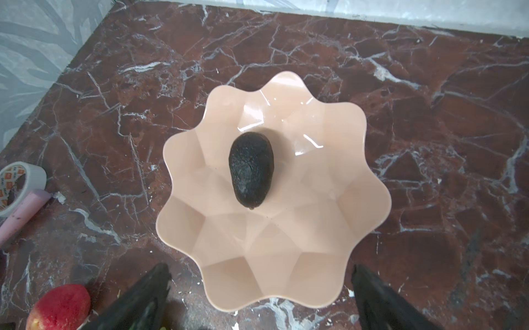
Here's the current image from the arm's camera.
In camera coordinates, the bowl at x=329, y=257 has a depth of 18.6 cm.
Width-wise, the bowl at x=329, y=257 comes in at 24.0 cm.
